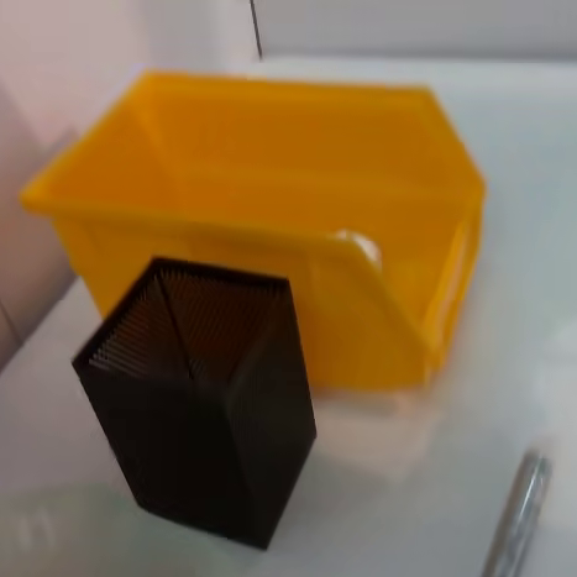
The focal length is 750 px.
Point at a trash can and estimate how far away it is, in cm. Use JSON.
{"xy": [271, 194], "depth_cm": 48.6}
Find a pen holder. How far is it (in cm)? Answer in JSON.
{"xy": [202, 410], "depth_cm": 29.6}
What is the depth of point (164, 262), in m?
0.35
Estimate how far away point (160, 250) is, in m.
0.38
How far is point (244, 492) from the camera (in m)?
0.33
